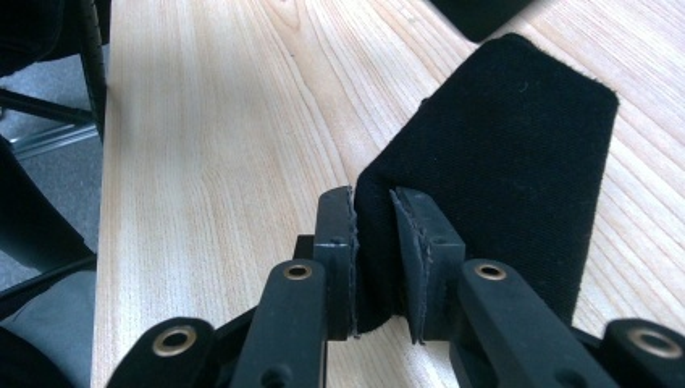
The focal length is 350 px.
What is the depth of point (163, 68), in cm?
22.7
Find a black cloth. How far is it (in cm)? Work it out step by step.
Pixel: (501, 162)
Edges: (366, 168), (594, 215)
Size in pixels = √((594 − 366)² + (215 − 168)²) = 233 px
True size ≈ 6.1 cm
Depth = focal length × true size / size in pixels = 350 × 6.1 / 233 = 9.2 cm
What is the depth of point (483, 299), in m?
0.061
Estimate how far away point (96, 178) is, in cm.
104.5
